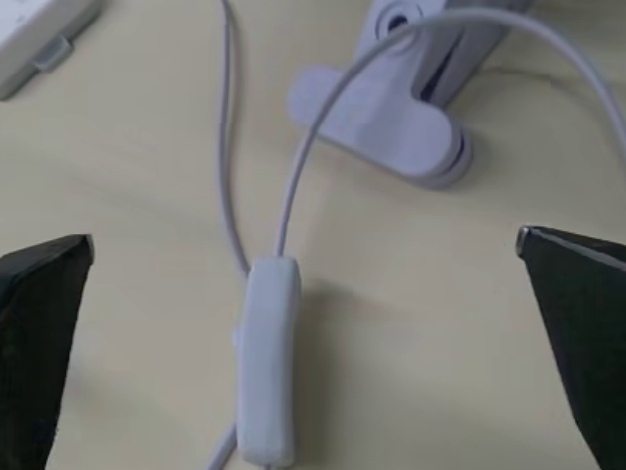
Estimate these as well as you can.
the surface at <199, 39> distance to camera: 0.314 m
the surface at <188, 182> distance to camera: 0.260 m
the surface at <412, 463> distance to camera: 0.176 m
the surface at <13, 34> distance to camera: 0.336 m
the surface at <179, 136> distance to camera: 0.279 m
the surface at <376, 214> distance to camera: 0.221 m
